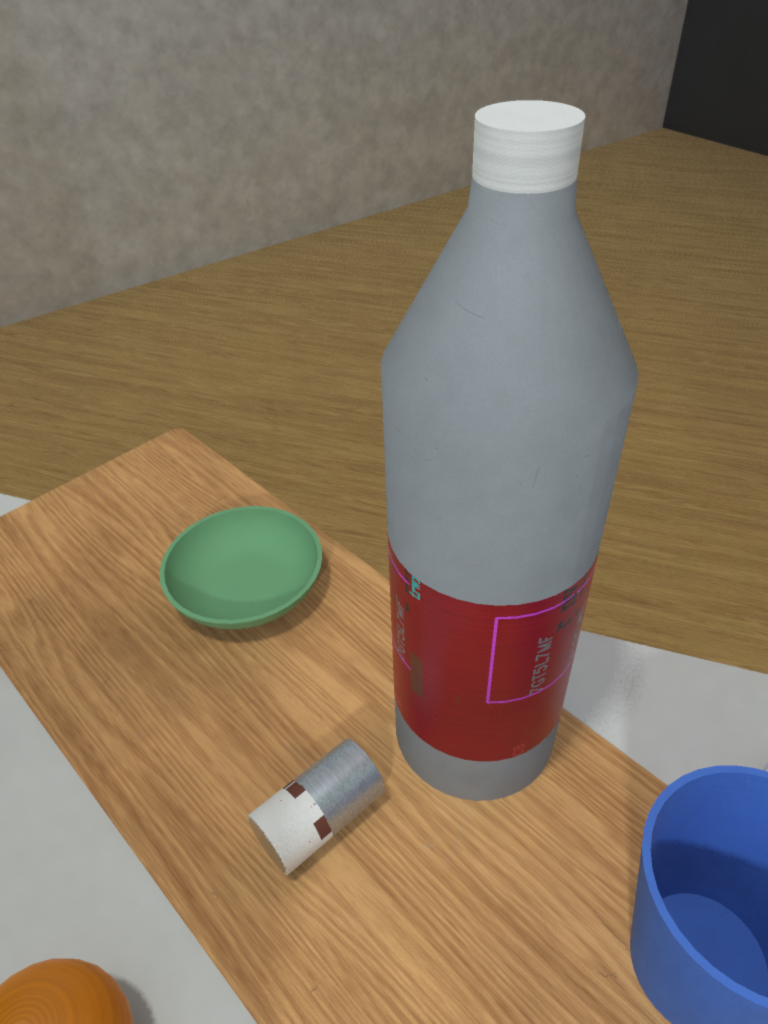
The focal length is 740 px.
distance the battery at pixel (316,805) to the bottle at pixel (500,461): 8.2 in.
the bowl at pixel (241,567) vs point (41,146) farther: Point (41,146).
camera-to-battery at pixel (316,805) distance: 13.8 in.
